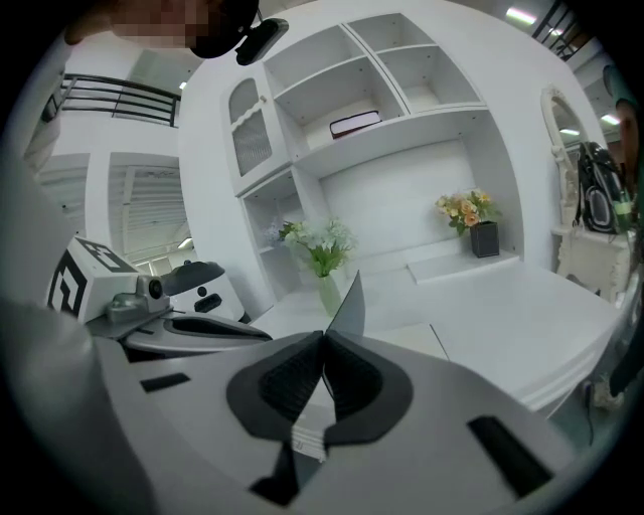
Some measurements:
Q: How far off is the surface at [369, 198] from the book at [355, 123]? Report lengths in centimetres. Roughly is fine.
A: The distance is about 33cm.
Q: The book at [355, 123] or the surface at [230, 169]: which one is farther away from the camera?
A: The surface at [230, 169].
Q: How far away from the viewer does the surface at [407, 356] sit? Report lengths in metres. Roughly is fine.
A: The depth is 0.06m.
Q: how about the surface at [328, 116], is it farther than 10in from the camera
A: yep
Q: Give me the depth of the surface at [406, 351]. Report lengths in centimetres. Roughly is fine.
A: 7cm.
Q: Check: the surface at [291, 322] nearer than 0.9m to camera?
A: yep
